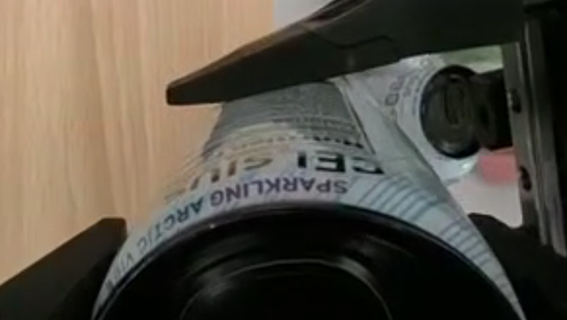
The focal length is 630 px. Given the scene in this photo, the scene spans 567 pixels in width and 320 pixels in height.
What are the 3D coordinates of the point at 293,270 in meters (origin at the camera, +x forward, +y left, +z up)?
(0.068, -0.001, -0.012)

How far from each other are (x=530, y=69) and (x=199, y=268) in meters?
0.110

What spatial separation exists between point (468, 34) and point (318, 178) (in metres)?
0.077

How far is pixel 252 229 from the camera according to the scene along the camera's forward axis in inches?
2.64

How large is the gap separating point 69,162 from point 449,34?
0.176 meters

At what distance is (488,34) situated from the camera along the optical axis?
135 mm

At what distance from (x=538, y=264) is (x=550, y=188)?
8.9 cm

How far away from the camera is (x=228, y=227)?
0.219 ft

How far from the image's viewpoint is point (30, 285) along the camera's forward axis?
74 millimetres

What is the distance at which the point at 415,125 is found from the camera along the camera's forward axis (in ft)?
1.202

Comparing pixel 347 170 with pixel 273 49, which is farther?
pixel 273 49

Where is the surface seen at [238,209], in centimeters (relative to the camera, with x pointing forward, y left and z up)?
(6.8, 0.5, -0.5)

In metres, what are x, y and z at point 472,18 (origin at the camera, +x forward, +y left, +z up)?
(0.135, -0.039, 0.030)

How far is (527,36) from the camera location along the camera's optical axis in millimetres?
146

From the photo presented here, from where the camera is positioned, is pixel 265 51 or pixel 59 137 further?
pixel 59 137

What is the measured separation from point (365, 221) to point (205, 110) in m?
0.231

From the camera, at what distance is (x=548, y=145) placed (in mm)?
159

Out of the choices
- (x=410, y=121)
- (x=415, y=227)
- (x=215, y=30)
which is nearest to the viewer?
(x=415, y=227)

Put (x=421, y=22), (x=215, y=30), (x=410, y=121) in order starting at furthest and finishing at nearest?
(x=410, y=121), (x=215, y=30), (x=421, y=22)

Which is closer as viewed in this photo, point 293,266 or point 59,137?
point 293,266

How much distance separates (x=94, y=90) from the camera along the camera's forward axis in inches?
10.39

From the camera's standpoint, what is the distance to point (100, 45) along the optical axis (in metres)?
0.265

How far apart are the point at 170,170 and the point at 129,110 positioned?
3.3cm
